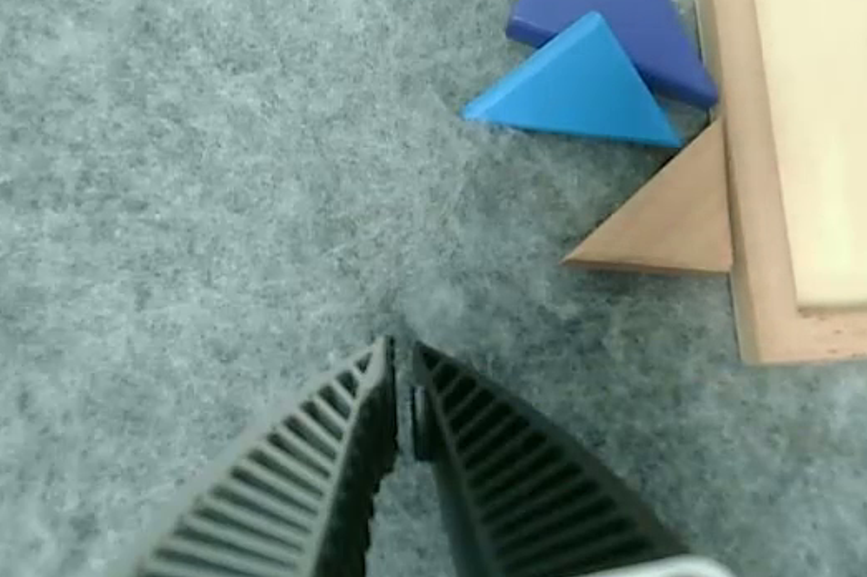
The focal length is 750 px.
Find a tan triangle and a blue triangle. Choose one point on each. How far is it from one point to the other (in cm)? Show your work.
Tan triangle: pixel (672, 229), depth: about 15.3 cm
Blue triangle: pixel (581, 85), depth: about 15.3 cm
Difference across the image: about 3.5 cm
Depth difference = 15.3 - 15.3 = 0.0 cm
Straight-line distance = sqrt(difference across the image^2 + depth difference^2) = sqrt(3.5^2 + 0.0^2) = 3.5 cm
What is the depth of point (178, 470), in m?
0.137
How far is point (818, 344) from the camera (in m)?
0.149
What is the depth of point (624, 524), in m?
0.088
